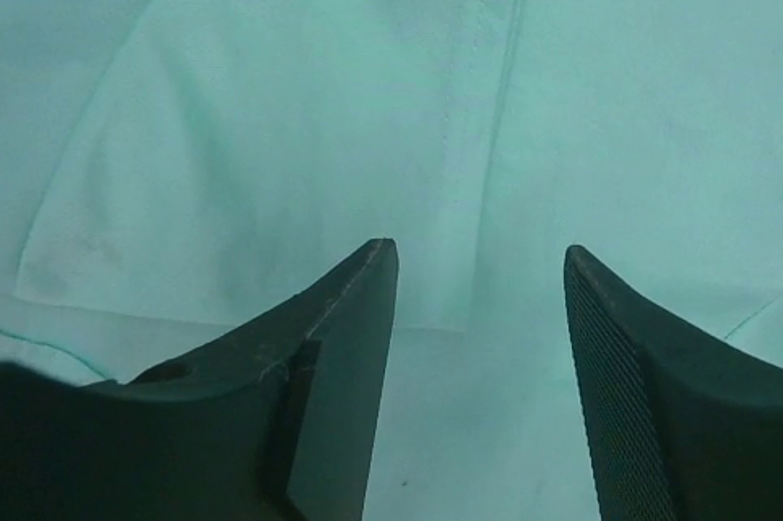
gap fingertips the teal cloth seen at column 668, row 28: 11.8 centimeters
